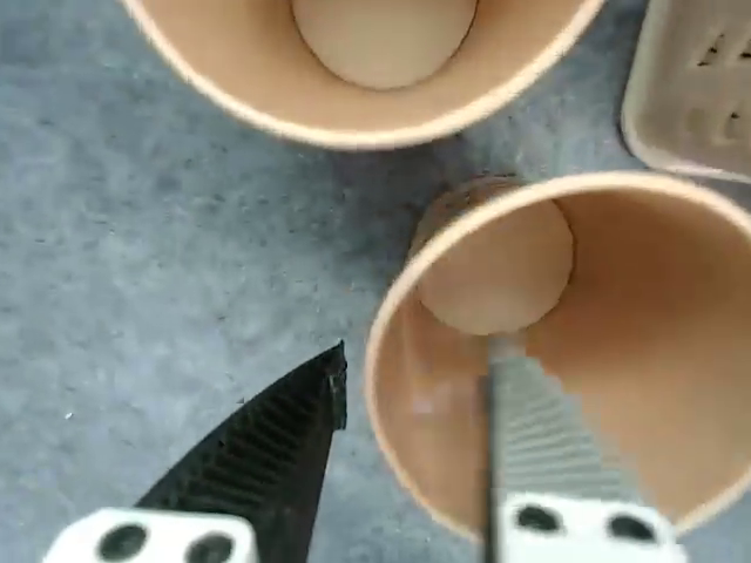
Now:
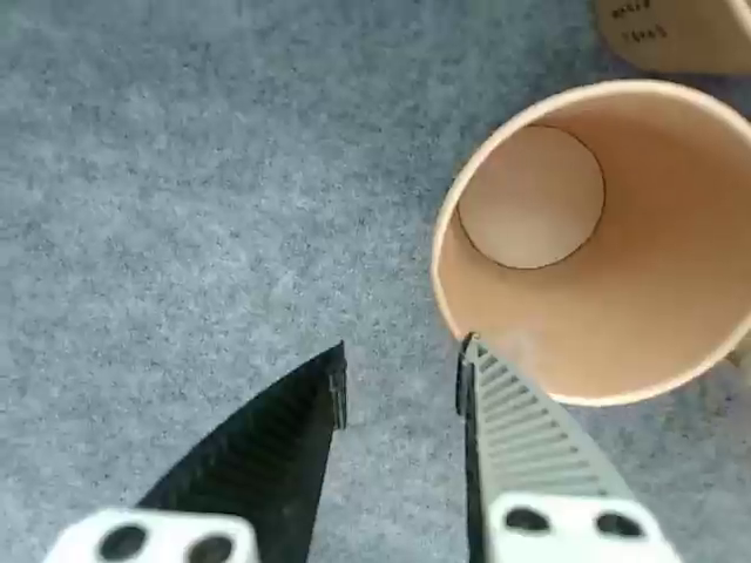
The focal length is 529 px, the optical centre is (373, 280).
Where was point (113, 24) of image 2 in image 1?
out of view
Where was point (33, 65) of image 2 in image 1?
out of view
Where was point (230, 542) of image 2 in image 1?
on the gripper
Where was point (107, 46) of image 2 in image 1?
out of view
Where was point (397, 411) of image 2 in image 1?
[301, 315]
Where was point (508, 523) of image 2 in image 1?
on the gripper
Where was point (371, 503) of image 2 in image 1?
hidden
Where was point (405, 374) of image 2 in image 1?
[298, 265]
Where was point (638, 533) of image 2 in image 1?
on the gripper
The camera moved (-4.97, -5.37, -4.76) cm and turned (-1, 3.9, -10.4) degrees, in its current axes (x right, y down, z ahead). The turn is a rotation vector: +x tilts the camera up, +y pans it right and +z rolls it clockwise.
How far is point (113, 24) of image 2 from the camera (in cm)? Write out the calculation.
Same point in image 1: out of view, so can't triangulate
Depth: about 18.2 cm
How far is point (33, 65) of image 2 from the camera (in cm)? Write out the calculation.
Same point in image 1: out of view, so can't triangulate
Depth: about 18.7 cm
